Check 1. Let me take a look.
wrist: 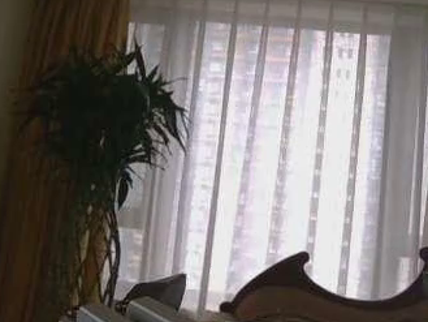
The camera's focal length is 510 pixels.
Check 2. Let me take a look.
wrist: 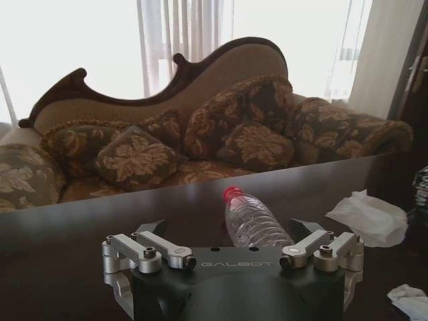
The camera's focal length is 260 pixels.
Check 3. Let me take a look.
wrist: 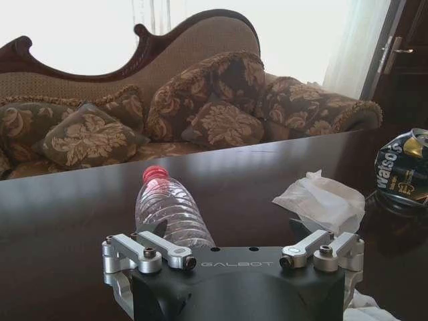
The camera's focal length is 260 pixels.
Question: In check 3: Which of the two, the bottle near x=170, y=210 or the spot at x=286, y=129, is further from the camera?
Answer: The spot at x=286, y=129

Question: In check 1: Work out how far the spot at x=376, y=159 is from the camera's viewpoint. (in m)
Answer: 2.74m

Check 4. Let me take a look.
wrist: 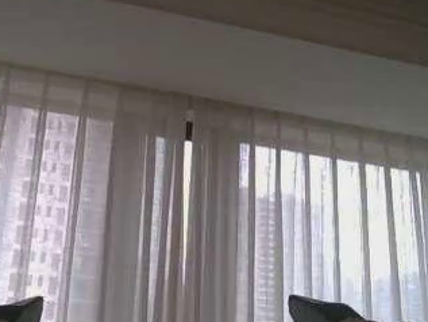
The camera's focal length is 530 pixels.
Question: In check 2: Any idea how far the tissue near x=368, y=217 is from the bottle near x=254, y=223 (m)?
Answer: 0.20m

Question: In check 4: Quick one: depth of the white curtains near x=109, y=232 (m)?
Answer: 2.43m

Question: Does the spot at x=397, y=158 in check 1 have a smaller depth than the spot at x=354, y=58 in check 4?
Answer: Nope

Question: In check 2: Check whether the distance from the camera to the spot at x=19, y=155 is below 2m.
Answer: Yep

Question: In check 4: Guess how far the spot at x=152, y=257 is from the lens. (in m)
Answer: 2.48m

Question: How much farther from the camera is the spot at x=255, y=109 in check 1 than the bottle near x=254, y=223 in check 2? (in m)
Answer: 2.57m

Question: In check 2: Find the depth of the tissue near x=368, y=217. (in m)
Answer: 0.39m

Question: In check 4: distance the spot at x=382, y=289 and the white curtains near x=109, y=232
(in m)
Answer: 1.47m

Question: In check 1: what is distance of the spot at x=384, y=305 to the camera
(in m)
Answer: 2.10m

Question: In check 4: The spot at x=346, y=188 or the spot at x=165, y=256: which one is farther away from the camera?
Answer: The spot at x=346, y=188

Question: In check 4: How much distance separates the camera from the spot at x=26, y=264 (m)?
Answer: 2.24m

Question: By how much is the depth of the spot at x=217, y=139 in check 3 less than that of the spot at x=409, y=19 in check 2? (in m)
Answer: 0.48m

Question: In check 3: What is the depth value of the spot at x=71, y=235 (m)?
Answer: 0.29m

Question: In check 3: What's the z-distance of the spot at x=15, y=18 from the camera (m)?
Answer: 1.58m

